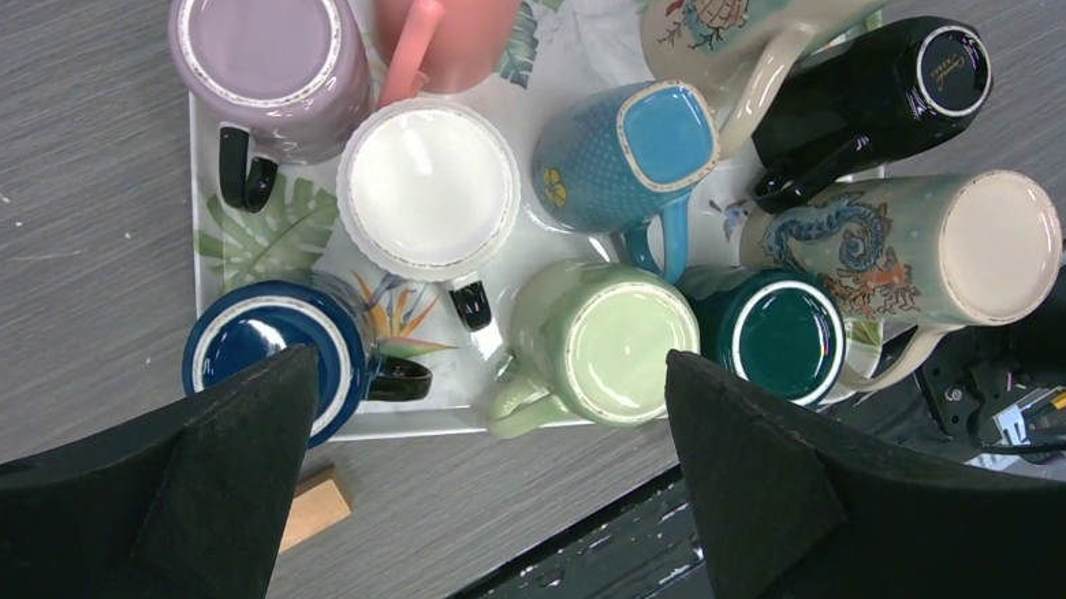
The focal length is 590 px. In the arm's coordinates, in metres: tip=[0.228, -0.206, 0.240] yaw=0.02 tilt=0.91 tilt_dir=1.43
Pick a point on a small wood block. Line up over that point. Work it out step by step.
Small wood block: pixel (320, 508)
Spot straight below the gripper: (423, 323)
Offset right in the picture ~ -0.060 m
Offset up in the picture ~ -0.105 m
Picture right, in the arm's axes = (cos(yaw), sin(yaw)) = (cos(0.02), sin(0.02)) = (1.000, 0.020)
Picture up, in the arm's axes = (-sin(yaw), cos(yaw)) = (-0.020, 1.000)
Move = offset right * picture right + offset up * picture up = -0.060 * (1.000, 0.020) + (-0.105) * (-0.020, 1.000) = (-0.058, -0.106) m
New position = tip + move = (0.228, -0.206) + (-0.058, -0.106) = (0.170, -0.312) m
Length of the move = sqrt((-0.058)**2 + (-0.106)**2) = 0.121 m
Already lined up (within 0.02 m)? 0.121 >= 0.02, so no
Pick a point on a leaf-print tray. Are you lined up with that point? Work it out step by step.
Leaf-print tray: pixel (574, 47)
Spot straight below the gripper: (423, 323)
Offset right in the picture ~ 0.096 m
Offset up in the picture ~ 0.176 m
Picture right, in the arm's axes = (cos(yaw), sin(yaw)) = (cos(0.02), sin(0.02)) = (1.000, 0.020)
Picture up, in the arm's axes = (-sin(yaw), cos(yaw)) = (-0.020, 1.000)
Move = offset right * picture right + offset up * picture up = 0.096 * (1.000, 0.020) + 0.176 * (-0.020, 1.000) = (0.092, 0.178) m
New position = tip + move = (0.228, -0.206) + (0.092, 0.178) = (0.320, -0.028) m
Length of the move = sqrt(0.092**2 + 0.178**2) = 0.200 m
Lined up (within 0.02 m)? 0.200 >= 0.02, so no
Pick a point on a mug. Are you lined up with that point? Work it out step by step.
Mug: pixel (928, 249)
Spot straight below the gripper: (423, 323)
Offset right in the picture ~ 0.226 m
Offset up in the picture ~ 0.037 m
Picture right, in the arm's axes = (cos(yaw), sin(yaw)) = (cos(0.02), sin(0.02)) = (1.000, 0.020)
Picture up, in the arm's axes = (-sin(yaw), cos(yaw)) = (-0.020, 1.000)
Move = offset right * picture right + offset up * picture up = 0.226 * (1.000, 0.020) + 0.037 * (-0.020, 1.000) = (0.225, 0.042) m
New position = tip + move = (0.228, -0.206) + (0.225, 0.042) = (0.453, -0.164) m
Length of the move = sqrt(0.225**2 + 0.042**2) = 0.229 m
Lined up (within 0.02 m)? 0.229 >= 0.02, so no
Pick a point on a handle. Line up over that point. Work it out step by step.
Handle: pixel (405, 78)
Spot straight below the gripper: (423, 323)
Offset right in the picture ~ -0.015 m
Offset up in the picture ~ 0.124 m
Picture right, in the arm's axes = (cos(yaw), sin(yaw)) = (cos(0.02), sin(0.02)) = (1.000, 0.020)
Picture up, in the arm's axes = (-sin(yaw), cos(yaw)) = (-0.020, 1.000)
Move = offset right * picture right + offset up * picture up = -0.015 * (1.000, 0.020) + 0.124 * (-0.020, 1.000) = (-0.017, 0.124) m
New position = tip + move = (0.228, -0.206) + (-0.017, 0.124) = (0.211, -0.082) m
Length of the move = sqrt((-0.017)**2 + 0.124**2) = 0.125 m
Already lined up (within 0.02 m)? 0.125 >= 0.02, so no
